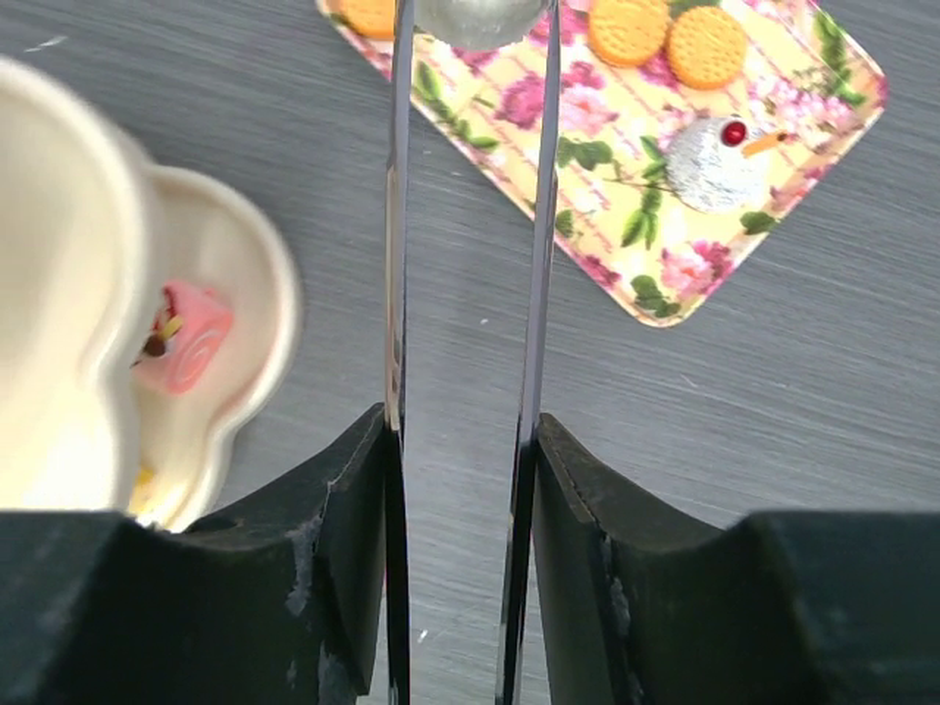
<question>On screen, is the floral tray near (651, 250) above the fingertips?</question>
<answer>yes</answer>
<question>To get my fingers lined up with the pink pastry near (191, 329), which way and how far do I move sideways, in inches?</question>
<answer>left 5.7 inches</answer>
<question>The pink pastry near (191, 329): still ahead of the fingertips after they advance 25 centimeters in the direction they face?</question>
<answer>no</answer>
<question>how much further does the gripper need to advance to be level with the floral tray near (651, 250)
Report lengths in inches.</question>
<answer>7.5 inches</answer>
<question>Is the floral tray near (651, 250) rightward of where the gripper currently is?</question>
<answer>yes</answer>
